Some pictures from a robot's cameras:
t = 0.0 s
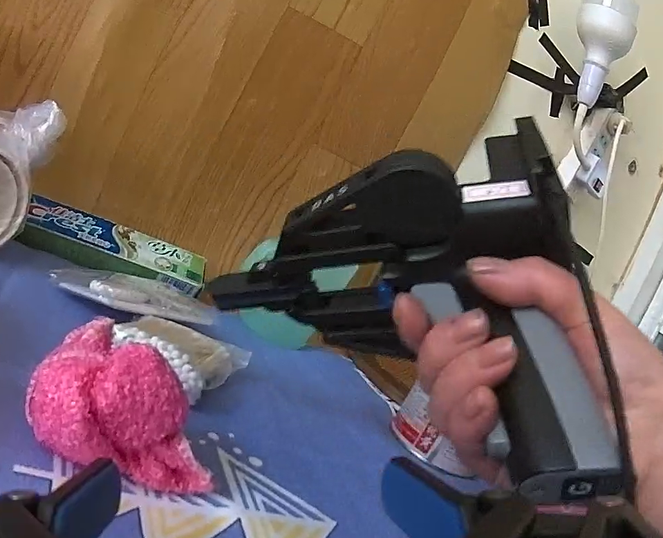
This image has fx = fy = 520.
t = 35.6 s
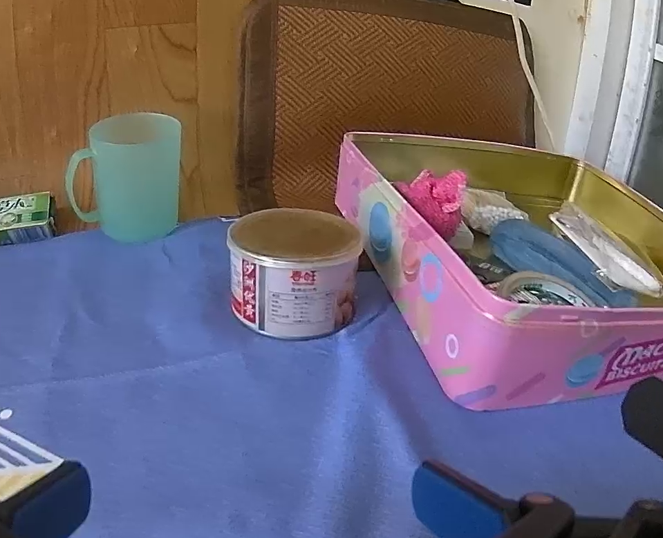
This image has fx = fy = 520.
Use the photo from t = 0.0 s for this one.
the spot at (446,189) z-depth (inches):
7.9
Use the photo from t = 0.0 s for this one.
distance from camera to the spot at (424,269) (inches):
8.8
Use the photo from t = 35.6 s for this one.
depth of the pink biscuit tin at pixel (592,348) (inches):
10.2
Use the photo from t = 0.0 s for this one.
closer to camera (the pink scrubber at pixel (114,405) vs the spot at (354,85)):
pink scrubber at pixel (114,405)
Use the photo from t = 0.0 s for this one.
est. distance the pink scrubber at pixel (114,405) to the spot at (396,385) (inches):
14.9
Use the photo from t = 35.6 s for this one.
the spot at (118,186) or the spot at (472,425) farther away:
spot at (118,186)
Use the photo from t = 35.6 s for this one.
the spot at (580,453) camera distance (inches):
9.7
